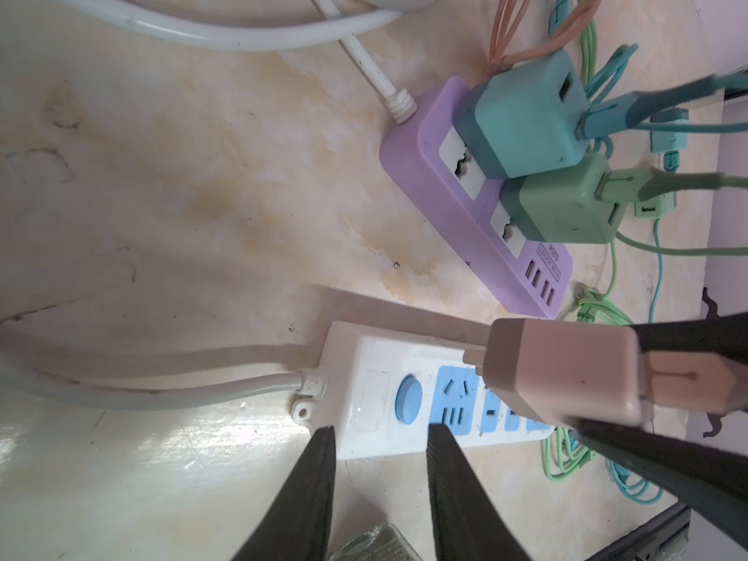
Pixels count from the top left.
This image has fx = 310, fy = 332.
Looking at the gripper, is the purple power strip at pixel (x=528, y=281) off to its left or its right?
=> Right.
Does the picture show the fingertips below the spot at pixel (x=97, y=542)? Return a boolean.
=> False.
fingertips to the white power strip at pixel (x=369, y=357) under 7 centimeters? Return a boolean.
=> True
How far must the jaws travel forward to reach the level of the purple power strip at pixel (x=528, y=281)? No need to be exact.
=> Approximately 0.11 meters.
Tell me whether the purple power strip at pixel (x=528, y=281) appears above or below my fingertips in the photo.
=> Above.
